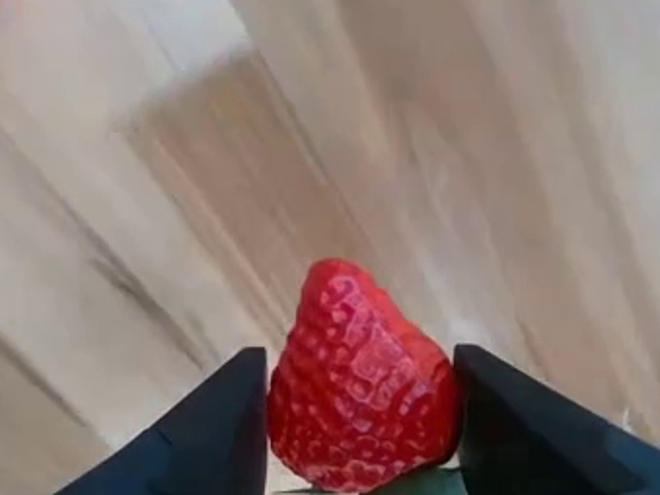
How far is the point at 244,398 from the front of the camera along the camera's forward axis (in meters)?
0.083

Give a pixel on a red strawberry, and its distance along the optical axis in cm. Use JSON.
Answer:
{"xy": [359, 382], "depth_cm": 9.0}

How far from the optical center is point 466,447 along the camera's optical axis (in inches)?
3.69

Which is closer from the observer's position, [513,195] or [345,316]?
[345,316]

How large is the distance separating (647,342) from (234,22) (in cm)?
11.5

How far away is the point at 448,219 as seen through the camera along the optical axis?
0.132 metres

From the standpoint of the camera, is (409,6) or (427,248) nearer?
(409,6)

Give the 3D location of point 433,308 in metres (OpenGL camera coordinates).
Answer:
(0.023, -0.014, -0.143)

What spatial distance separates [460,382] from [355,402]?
0.70 inches

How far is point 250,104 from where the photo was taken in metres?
0.120

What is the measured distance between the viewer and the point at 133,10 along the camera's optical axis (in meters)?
0.112

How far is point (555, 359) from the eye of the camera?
150 millimetres

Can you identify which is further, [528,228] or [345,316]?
[528,228]

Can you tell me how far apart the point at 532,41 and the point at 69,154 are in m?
0.091

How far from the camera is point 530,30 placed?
115 millimetres

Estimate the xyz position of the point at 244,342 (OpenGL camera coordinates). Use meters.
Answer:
(-0.020, -0.022, -0.147)

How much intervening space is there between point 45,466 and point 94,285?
6.3 cm

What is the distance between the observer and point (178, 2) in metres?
0.111
